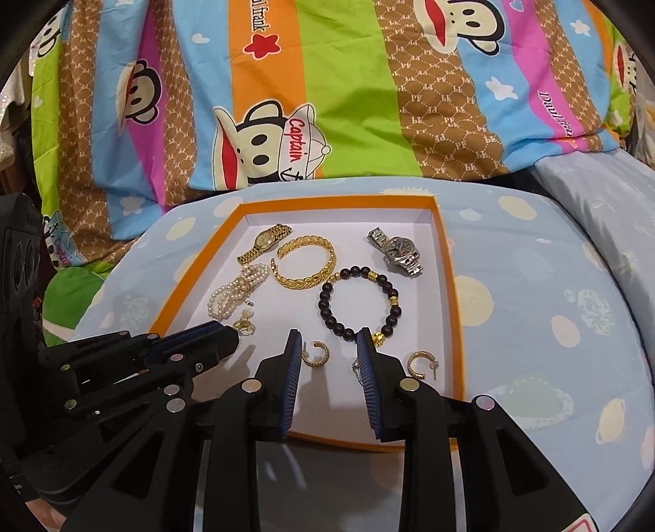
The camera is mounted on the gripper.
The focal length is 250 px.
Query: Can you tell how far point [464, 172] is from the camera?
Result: 32.2 cm
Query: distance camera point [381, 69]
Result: 30.8 cm
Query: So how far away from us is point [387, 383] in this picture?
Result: 8.2 cm
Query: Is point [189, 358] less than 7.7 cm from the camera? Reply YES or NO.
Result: NO
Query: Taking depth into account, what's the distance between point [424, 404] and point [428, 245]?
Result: 16.7 cm
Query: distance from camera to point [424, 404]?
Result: 6.8 cm
